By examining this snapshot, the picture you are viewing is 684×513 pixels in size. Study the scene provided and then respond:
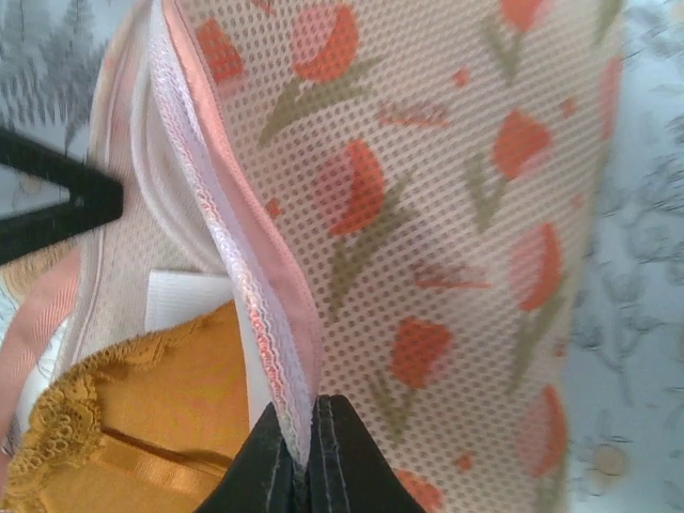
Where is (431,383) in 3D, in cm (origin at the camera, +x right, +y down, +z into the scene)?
(2.8, 4.0, 14.8)

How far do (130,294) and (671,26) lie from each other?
0.828ft

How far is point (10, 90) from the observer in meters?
0.210

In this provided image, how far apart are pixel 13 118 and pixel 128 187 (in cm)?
9.1

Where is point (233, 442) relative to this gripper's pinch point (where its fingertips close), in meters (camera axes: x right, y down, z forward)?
(-0.026, 0.021, 0.040)

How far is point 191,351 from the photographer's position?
0.134m

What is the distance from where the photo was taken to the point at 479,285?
157mm

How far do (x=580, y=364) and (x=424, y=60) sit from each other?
0.130 m

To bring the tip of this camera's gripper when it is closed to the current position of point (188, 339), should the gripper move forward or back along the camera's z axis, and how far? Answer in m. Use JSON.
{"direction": "forward", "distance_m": 0.040}

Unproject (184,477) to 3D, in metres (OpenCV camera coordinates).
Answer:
(-0.047, 0.066, 0.133)

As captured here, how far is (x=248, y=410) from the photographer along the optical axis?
0.134 metres

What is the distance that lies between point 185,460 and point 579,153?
182 mm

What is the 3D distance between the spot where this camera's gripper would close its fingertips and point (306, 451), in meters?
0.021

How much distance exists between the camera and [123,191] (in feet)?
0.544

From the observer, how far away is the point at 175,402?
0.133 meters

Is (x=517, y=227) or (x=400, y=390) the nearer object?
(x=400, y=390)

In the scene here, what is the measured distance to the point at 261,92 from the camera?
0.476 ft

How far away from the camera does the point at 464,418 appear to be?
15.1cm

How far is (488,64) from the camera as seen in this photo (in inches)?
6.91

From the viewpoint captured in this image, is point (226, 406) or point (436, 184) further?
point (436, 184)

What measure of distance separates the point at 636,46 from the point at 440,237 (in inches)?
5.31

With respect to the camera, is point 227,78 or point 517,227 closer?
point 227,78

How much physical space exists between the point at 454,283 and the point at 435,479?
0.062 meters

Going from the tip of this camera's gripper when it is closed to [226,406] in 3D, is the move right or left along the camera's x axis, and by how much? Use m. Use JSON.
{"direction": "left", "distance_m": 0.028}

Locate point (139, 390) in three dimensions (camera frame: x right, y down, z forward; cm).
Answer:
(-6.0, 4.0, 13.1)
